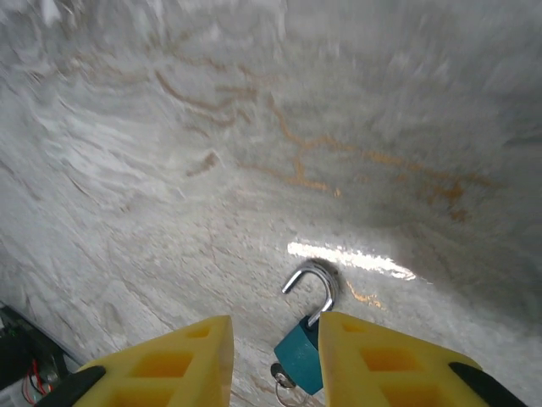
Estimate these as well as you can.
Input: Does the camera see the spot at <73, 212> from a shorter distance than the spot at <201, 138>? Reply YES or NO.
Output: NO
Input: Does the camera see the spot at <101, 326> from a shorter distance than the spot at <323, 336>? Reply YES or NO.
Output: NO
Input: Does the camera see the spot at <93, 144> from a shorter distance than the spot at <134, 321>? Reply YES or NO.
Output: YES
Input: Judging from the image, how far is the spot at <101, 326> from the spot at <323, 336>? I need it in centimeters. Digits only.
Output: 26.5
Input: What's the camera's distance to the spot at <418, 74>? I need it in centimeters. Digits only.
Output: 9.1
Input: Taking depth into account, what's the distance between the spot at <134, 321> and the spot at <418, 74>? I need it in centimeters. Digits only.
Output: 23.9
